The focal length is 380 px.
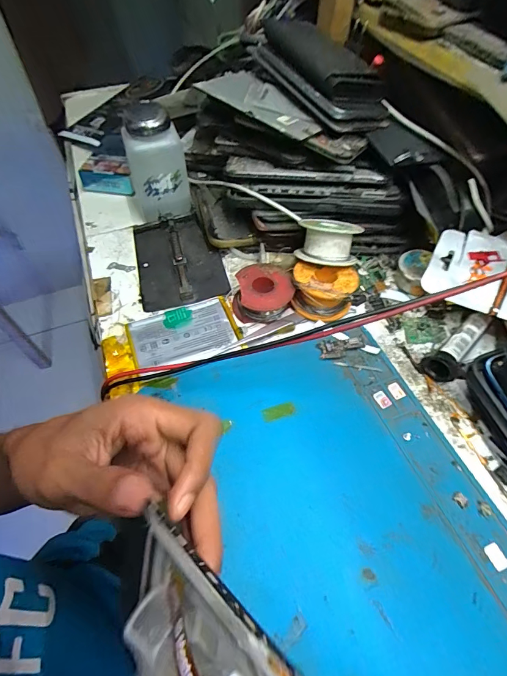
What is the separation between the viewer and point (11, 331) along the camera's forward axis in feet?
4.81

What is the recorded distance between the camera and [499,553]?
0.22 metres

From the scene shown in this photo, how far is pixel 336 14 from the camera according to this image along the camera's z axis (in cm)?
35.9

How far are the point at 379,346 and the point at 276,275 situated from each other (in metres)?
0.10

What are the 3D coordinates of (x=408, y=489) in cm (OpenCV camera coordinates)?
(10.0, 9.7, 24.2)

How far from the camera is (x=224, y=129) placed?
38.7 centimetres

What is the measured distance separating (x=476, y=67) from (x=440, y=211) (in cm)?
10.9

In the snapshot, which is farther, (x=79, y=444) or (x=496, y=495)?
(x=496, y=495)

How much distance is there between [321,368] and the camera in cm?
29.4

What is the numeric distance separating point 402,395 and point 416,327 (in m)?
0.07

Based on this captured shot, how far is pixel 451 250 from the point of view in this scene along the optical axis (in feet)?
1.02

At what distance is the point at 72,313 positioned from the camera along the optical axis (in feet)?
5.09

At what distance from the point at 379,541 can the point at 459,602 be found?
0.05 metres

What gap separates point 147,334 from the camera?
0.31 m

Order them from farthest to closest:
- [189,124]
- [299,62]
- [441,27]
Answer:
1. [189,124]
2. [299,62]
3. [441,27]

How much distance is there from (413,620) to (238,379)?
0.575 ft

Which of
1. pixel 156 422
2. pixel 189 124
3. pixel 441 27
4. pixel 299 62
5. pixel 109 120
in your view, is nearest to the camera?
pixel 156 422

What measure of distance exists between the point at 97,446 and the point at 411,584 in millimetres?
189

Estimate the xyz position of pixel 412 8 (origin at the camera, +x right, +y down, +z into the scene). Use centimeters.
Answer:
(12.9, -26.6, 30.4)

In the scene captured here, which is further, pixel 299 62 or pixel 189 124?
pixel 189 124

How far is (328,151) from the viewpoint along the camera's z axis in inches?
12.38

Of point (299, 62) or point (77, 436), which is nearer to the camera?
point (77, 436)

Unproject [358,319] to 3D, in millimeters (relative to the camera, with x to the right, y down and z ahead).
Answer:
(67, -12, 240)
